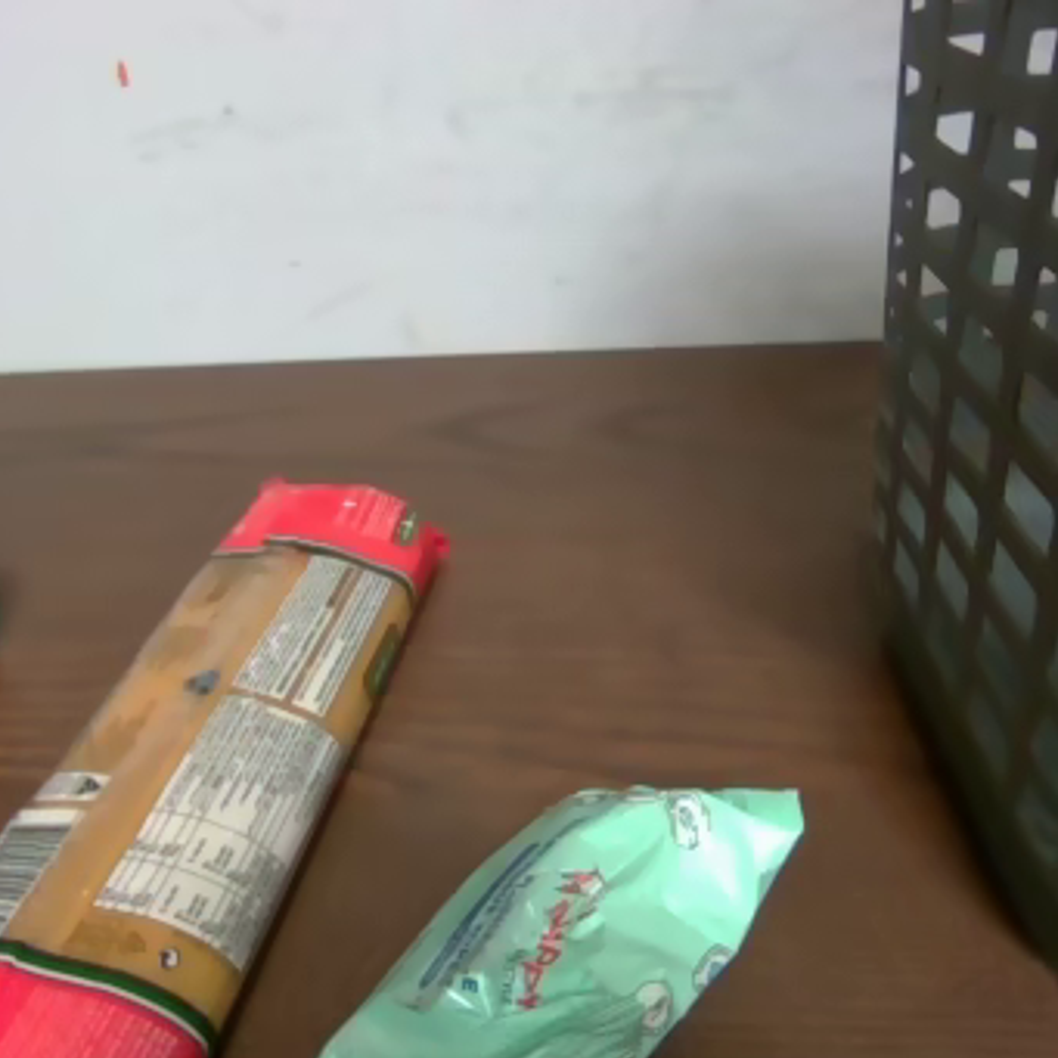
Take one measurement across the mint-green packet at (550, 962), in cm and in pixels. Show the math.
Real size ≈ 5.5 cm
Endpoints: (463, 888), (652, 1049)
Apparent size = sqrt((652 - 463)^2 + (1049 - 888)^2) = 248 px
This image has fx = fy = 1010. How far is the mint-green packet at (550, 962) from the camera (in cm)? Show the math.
Distance = focal length * real size / apparent size = 1010 * 5.5 / 248 = 22.4 cm
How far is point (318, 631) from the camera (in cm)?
34.9
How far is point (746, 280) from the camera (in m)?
0.583
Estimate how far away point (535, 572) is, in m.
0.424
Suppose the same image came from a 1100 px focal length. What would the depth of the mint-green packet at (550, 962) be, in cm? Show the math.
Distance = focal length * real size / apparent size = 1100 * 5.5 / 248 = 24.4 cm
